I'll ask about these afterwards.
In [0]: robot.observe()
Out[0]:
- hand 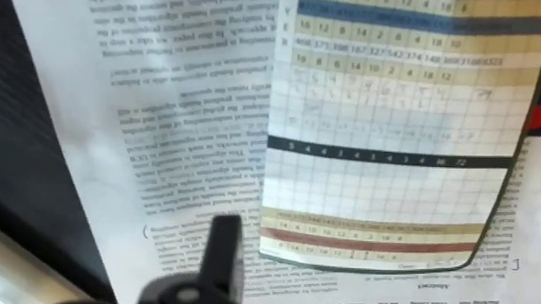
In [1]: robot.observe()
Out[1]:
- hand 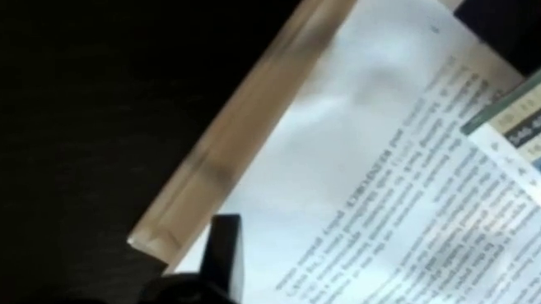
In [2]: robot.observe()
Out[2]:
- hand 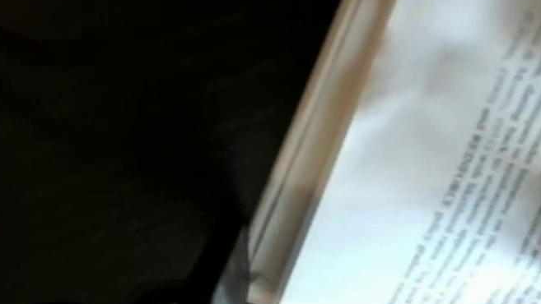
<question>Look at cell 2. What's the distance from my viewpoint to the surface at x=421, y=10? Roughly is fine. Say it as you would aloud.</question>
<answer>Thirteen centimetres</answer>
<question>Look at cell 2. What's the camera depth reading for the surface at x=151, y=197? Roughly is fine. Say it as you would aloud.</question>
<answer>Fifteen centimetres</answer>
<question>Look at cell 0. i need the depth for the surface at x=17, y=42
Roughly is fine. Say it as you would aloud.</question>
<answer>Twenty-two centimetres</answer>
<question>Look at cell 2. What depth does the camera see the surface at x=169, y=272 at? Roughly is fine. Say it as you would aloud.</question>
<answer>Sixteen centimetres</answer>
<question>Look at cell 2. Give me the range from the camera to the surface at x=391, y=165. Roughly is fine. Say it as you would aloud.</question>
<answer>Fourteen centimetres</answer>
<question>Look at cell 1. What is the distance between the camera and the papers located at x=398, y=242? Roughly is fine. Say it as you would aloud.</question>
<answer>Seventeen centimetres</answer>
